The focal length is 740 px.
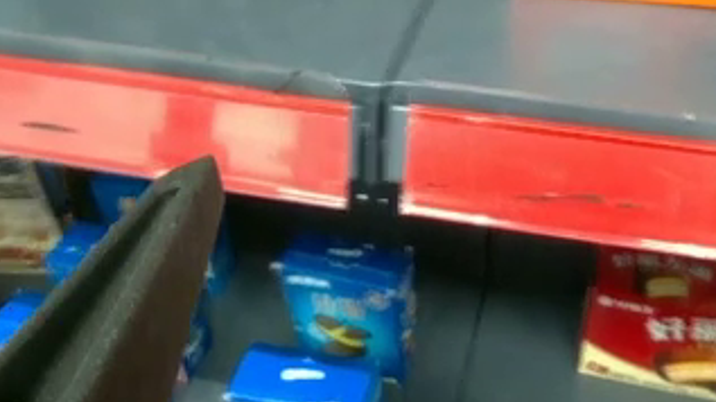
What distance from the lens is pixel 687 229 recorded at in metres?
0.260

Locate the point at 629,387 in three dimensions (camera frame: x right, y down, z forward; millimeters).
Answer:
(252, 175, 658)

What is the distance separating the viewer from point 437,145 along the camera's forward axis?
27.3 cm

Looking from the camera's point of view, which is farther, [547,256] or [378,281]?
[547,256]

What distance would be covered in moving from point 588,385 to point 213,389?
1.135 ft

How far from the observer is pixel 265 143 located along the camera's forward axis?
0.964 feet

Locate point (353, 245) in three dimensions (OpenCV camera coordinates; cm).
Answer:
(-0.2, 3.8, 63.8)

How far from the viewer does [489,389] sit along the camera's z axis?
675mm

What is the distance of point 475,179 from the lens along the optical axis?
27.3 centimetres

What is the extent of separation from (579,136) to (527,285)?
19.83 inches

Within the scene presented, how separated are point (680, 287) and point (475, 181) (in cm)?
38.7

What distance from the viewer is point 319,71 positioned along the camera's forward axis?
0.941ft

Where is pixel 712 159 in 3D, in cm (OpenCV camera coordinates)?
(12.7, -1.5, 25.0)

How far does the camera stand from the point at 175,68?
301 millimetres

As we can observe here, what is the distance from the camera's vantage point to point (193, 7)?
0.329 metres

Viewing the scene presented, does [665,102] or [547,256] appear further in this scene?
[547,256]

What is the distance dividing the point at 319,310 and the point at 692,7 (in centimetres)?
42.7

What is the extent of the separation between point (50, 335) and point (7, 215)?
71.1 centimetres

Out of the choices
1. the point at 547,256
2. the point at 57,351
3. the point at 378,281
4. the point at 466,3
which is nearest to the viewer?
the point at 57,351

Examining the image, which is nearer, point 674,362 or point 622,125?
point 622,125

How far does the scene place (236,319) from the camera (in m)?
0.772

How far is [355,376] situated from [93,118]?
0.299 meters

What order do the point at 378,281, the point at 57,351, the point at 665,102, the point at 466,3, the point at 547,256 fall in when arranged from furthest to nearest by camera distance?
1. the point at 547,256
2. the point at 378,281
3. the point at 466,3
4. the point at 665,102
5. the point at 57,351
